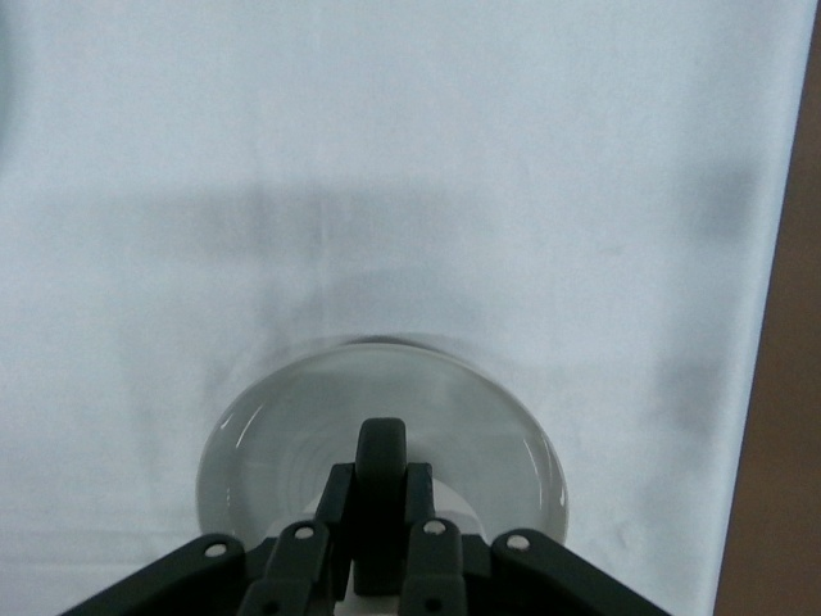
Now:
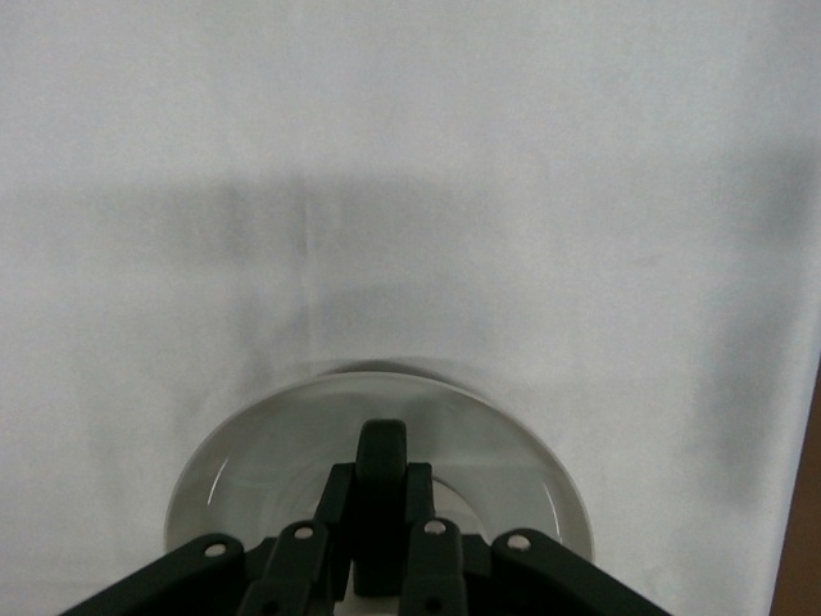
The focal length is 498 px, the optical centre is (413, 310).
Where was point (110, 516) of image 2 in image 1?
[147, 473]
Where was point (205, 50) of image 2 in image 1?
[238, 70]
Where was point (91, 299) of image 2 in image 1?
[135, 281]
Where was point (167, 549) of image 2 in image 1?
[200, 497]
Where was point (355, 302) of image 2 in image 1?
[363, 284]
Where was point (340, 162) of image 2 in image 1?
[351, 164]
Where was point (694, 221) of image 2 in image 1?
[652, 216]
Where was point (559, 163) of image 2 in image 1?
[537, 166]
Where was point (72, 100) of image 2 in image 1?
[124, 111]
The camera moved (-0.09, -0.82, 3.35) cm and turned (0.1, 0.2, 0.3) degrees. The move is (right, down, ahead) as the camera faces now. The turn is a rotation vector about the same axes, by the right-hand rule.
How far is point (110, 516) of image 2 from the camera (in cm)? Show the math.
Same point in image 1: (147, 473)
Lens distortion: small
Without the rotation = (147, 473) rotated by (-0.1, -0.2, -0.3) degrees = (145, 476)
Disparity in y = 476 - 516 = -40 px
Pixels from centre = 476 - 310 = 166 px
Depth = (focal length * move down - pixels from centre * move ahead) / disparity = (498 * (-0.82) - 166 * 3.35) / (-40) = (-408.36 - 556.1) / (-40) = -964.46 / (-40) = 24.1 cm
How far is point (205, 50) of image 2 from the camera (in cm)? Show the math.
Same point in image 1: (238, 70)
Lens distortion: small
Without the rotation = (238, 70) rotated by (-0.1, -0.2, -0.3) degrees = (235, 72)
Disparity in x = 235 - 205 = 30 px
Pixels from centre = 235 - 413 = -178 px
Depth = (focal length * move right - pixels from centre * move ahead) / disparity = (498 * (-0.09) - (-178) * 3.35) / 30 = (-44.82 - (-596.3)) / 30 = 551.48 / 30 = 18.4 cm
